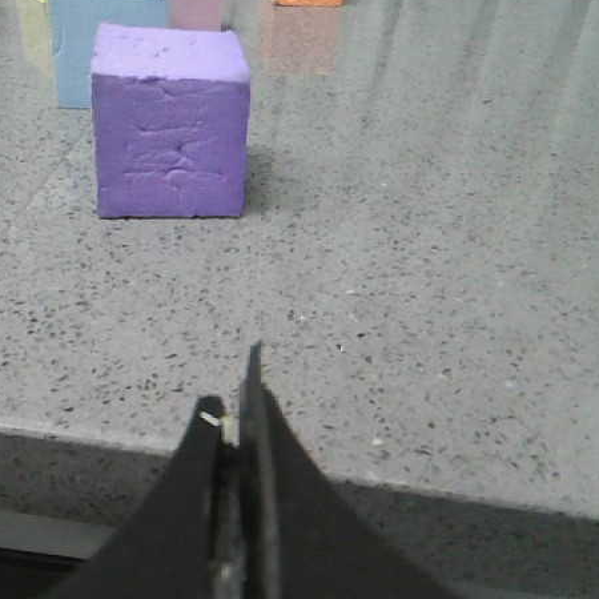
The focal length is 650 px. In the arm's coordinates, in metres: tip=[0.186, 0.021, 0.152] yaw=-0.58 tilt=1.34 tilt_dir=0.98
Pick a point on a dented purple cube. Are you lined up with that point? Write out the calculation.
Dented purple cube: at (173, 123)
Going straight down, the gripper lands at: (241, 444)
Error right in the picture ≈ -0.022 m
Error up in the picture ≈ 0.153 m
Picture right, in the arm's axes = (cos(yaw), sin(yaw)) = (cos(-0.58), sin(-0.58)) = (0.836, -0.548)
Picture up, in the arm's axes = (-sin(yaw), cos(yaw)) = (0.548, 0.836)
Move = error right × picture right + error up × picture up = -0.022 × (0.836, -0.548) + 0.153 × (0.548, 0.836) = (0.065, 0.140) m
Goal = tip + move = (0.186, 0.021) + (0.065, 0.140) = (0.251, 0.161) m
Length of the move = √(0.065² + 0.140²) = 0.154 m
Lined up (within 0.02 m)? 0.154 ≥ 0.02, so no
